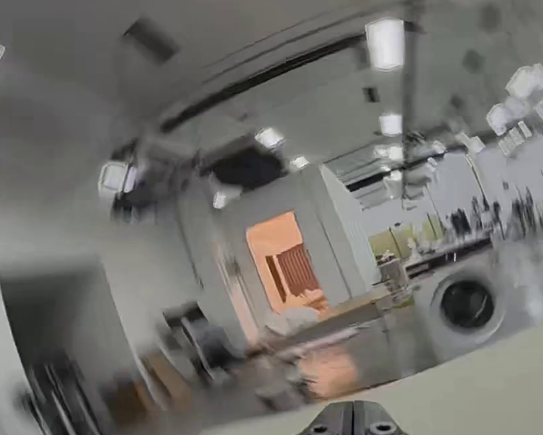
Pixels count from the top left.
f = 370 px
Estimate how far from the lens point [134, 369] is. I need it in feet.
17.2 feet
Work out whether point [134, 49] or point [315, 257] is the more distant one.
Point [315, 257]
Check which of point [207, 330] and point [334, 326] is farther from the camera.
Point [207, 330]
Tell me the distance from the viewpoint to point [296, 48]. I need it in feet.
22.5 feet
